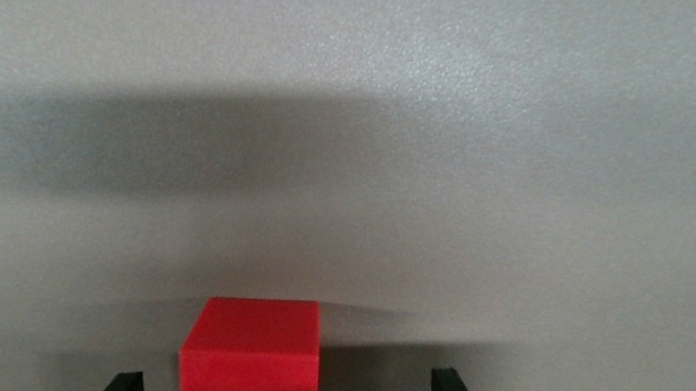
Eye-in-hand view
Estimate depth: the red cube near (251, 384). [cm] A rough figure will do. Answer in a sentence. As far as I can tell, the red cube near (251, 384) is 12 cm from the camera.
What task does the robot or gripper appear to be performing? The gripper appears to be positioned to grasp an object resting on the surface.
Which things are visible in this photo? A red cube, a grey surface and two black gripper fingertips are visible.
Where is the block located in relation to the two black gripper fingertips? Between the two fingertips.
